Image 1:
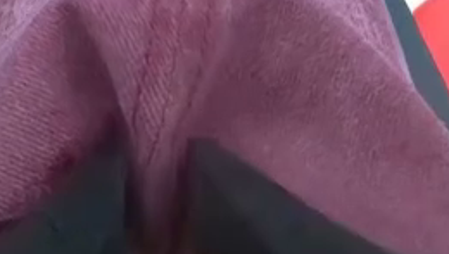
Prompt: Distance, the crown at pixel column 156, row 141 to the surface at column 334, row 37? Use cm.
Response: Roughly 3.5 cm

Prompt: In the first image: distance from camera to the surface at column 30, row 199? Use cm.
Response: Roughly 9.1 cm

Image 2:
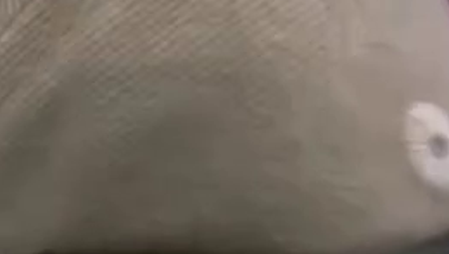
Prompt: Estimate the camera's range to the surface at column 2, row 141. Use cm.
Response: Roughly 6.4 cm

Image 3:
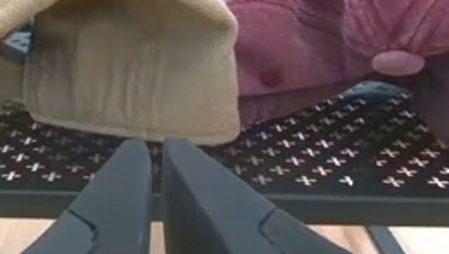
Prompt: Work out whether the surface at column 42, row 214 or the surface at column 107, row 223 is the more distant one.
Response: The surface at column 42, row 214

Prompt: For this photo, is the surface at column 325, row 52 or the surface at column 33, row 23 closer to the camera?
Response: The surface at column 33, row 23

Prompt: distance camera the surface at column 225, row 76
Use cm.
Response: Roughly 19.5 cm

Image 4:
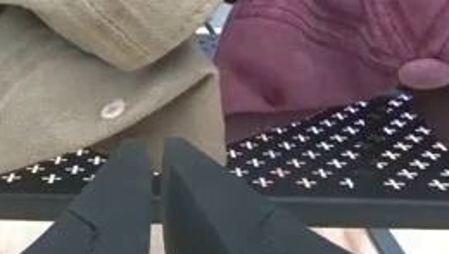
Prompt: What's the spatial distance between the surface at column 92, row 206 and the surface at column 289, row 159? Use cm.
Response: Roughly 19.7 cm

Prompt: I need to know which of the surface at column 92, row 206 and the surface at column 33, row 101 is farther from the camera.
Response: The surface at column 33, row 101

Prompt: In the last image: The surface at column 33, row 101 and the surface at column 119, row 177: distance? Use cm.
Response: Roughly 13.3 cm

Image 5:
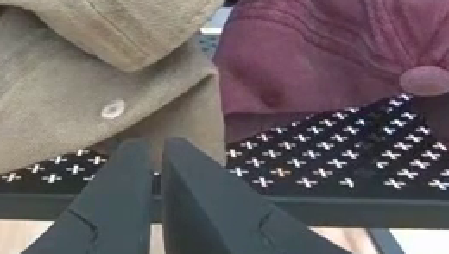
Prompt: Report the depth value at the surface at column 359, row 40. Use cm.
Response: Roughly 25.9 cm

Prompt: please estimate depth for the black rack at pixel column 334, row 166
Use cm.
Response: Roughly 26.2 cm

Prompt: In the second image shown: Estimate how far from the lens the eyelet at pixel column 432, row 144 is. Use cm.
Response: Roughly 6.9 cm

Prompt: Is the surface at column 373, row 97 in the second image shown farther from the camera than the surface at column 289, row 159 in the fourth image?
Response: No

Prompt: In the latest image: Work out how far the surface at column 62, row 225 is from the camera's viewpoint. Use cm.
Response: Roughly 6.9 cm

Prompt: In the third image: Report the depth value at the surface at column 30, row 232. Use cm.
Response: Roughly 40.5 cm

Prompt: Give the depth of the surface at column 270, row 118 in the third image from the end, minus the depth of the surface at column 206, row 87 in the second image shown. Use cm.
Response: 21.6 cm

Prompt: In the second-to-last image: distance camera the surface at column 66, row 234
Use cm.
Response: Roughly 6.7 cm

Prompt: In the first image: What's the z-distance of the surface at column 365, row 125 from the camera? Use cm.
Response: Roughly 10.5 cm

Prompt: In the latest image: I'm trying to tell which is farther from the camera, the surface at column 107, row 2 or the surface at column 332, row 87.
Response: The surface at column 332, row 87

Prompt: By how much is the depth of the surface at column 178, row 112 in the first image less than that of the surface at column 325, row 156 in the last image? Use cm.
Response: 17.3 cm

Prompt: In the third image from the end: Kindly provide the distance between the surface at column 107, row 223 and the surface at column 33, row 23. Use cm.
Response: Roughly 16.5 cm

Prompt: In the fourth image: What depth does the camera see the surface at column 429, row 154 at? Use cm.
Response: Roughly 27.9 cm

